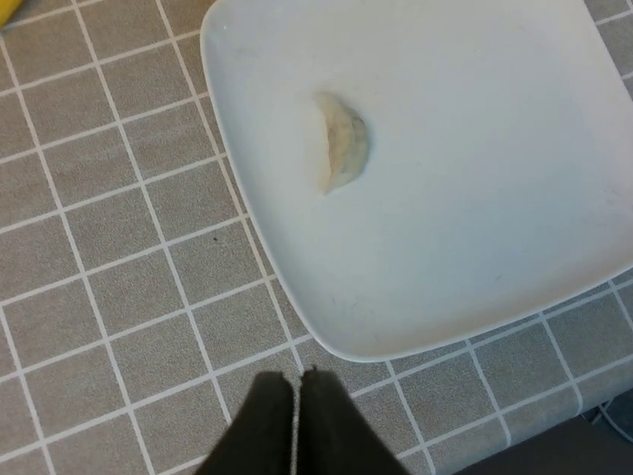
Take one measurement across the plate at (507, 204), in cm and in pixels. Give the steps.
Actual span ≈ 23.7 cm
Edges: (247, 207), (610, 59)
Span in the image = √((610 − 247)² + (207 − 59)²) = 392 px
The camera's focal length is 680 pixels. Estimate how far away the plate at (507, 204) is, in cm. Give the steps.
Distance from the camera = focal length × actual span ÷ span in the image = 680 × 23.7 ÷ 392 = 41.1 cm
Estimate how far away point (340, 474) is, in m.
0.081
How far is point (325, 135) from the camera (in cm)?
40.3
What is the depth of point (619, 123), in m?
0.409
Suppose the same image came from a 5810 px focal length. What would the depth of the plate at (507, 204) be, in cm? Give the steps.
Distance from the camera = focal length × actual span ÷ span in the image = 5810 × 23.7 ÷ 392 = 351.3 cm
